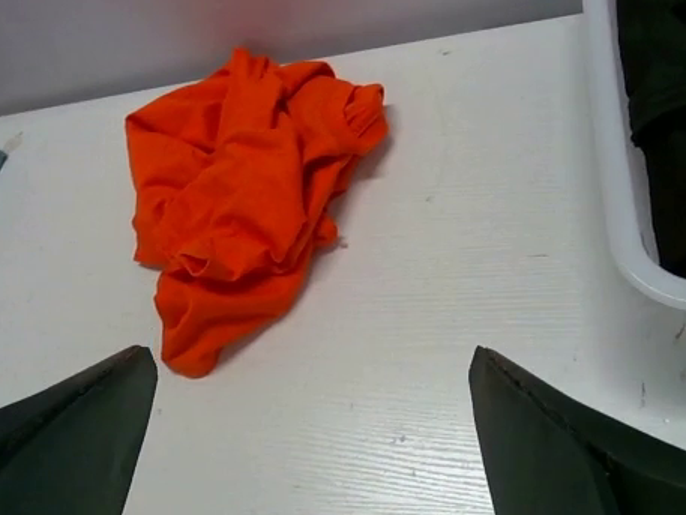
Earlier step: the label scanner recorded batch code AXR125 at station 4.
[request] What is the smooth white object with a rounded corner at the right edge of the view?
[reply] A container
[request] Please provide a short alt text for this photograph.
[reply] A crumpled orange-red cloth lies on a white surface in front of a gripper.
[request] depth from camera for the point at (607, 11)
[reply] 35.1 centimetres
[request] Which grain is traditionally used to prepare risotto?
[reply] Short-grain rice, such as Arborio
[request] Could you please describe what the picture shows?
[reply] Two dark gripper fingers extend over a white surface on which a rumpled orange-red cloth rests, with part of a white container holding dark material at the right edge.
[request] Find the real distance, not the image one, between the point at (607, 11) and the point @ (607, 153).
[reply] 10.5 centimetres
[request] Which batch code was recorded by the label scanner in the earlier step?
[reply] The recorded batch code was AXR125.
